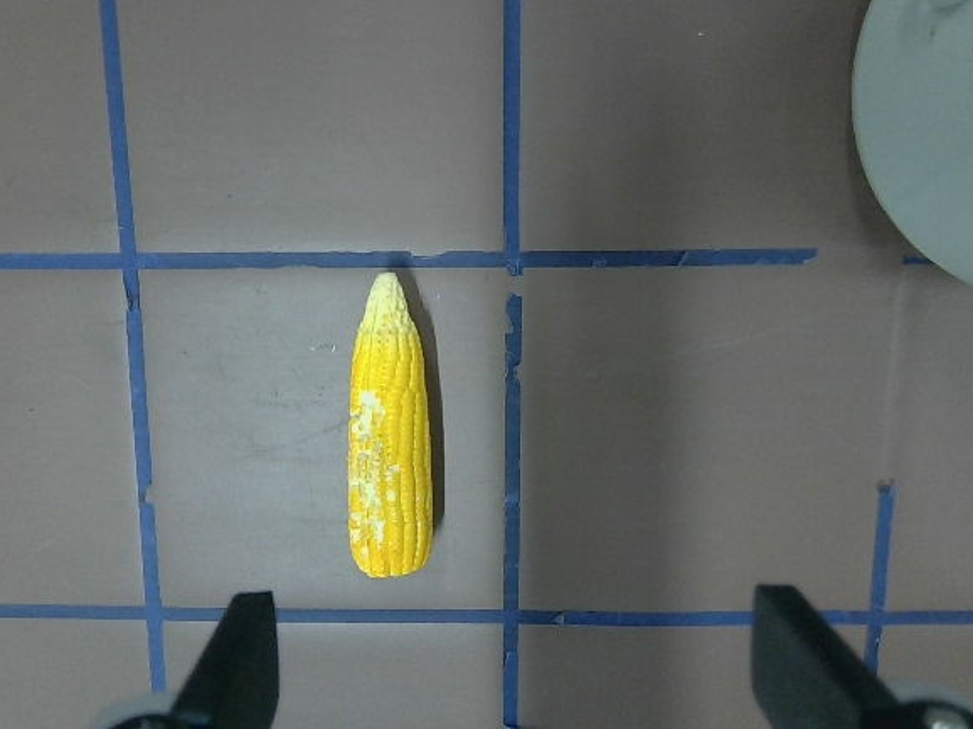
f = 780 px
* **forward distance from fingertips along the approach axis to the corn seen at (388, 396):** 29.3 cm
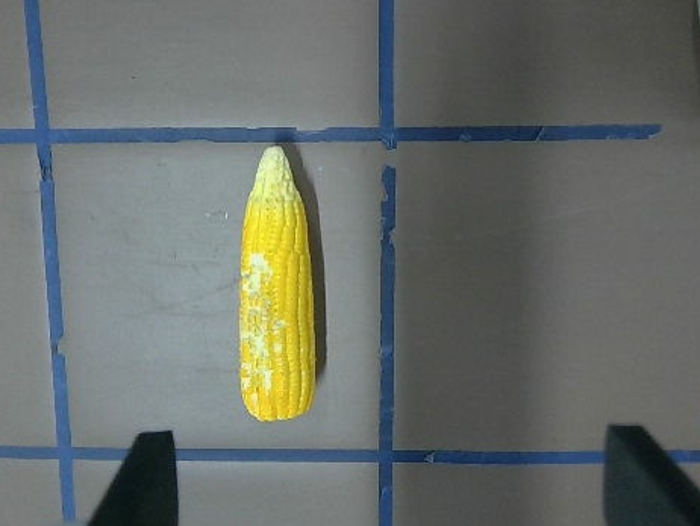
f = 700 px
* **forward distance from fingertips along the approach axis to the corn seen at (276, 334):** 28.9 cm
